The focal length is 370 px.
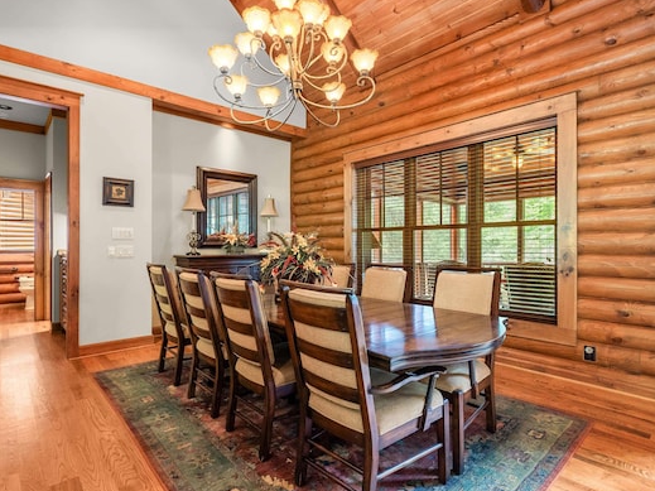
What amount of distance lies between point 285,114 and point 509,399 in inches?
190

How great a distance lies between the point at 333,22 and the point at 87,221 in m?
3.12

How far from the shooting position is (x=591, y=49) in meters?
3.01

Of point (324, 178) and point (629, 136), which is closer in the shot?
point (629, 136)

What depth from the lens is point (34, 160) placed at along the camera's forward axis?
5706 millimetres

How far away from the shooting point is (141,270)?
165 inches

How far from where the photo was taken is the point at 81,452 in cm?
205

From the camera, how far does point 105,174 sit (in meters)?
3.94

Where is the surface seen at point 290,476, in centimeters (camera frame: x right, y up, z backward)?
(-18, -116, -186)

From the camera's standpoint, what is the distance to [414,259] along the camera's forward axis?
14.8ft

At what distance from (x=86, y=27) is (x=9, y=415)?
146 inches

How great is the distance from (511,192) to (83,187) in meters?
4.32

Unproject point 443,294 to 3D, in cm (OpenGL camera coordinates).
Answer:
(83, -35, -268)

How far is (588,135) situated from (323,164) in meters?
3.38

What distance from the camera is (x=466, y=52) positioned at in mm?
3808

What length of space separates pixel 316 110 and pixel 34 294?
5.23m

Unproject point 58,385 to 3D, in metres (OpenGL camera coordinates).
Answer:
(-2.20, -1.15, -3.00)

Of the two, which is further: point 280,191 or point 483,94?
point 280,191

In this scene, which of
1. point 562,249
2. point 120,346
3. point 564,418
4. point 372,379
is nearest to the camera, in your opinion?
point 372,379

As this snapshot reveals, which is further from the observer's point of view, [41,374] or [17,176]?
[17,176]

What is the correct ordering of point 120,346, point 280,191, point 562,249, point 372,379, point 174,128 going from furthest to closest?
point 280,191
point 174,128
point 120,346
point 562,249
point 372,379

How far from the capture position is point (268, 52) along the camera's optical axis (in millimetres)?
5272

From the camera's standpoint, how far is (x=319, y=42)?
5.05 meters
